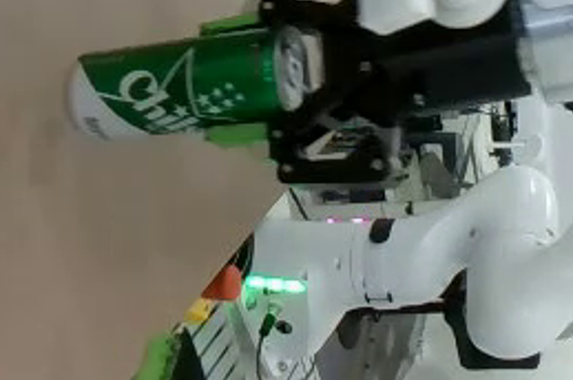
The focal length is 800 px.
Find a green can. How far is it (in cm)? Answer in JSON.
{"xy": [251, 74], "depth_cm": 39.4}
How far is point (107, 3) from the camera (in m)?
0.54
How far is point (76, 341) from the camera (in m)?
0.47
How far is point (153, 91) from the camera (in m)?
0.42
